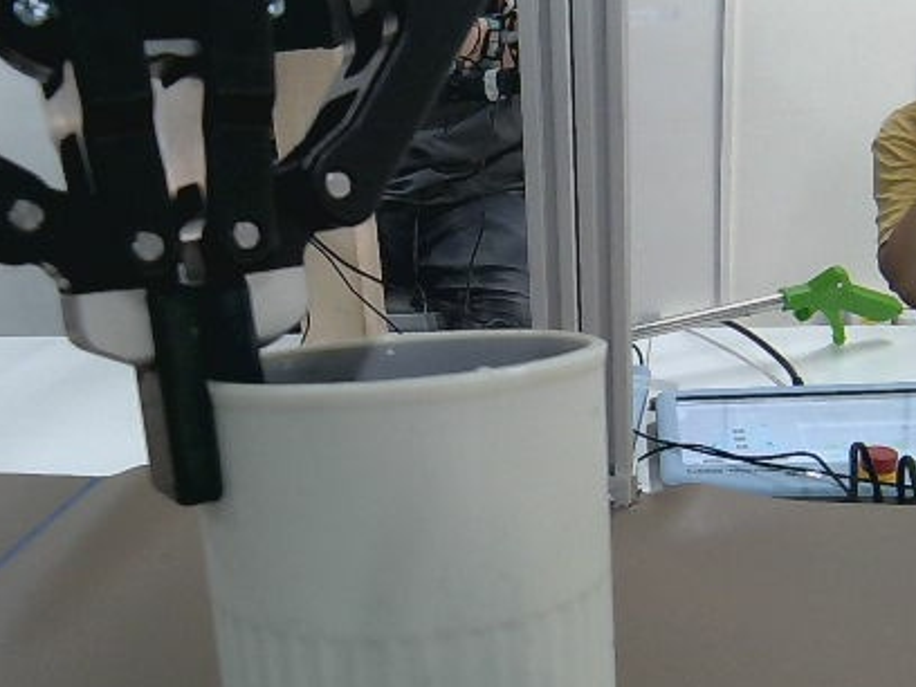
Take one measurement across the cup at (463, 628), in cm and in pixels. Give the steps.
Physical span ≈ 7.8 cm
Edges: (215, 636), (610, 624)
Span in the image = √((610 - 215)² + (636 - 624)²) = 395 px
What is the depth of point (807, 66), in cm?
231.2
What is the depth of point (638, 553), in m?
0.654
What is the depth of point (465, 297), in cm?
156.6
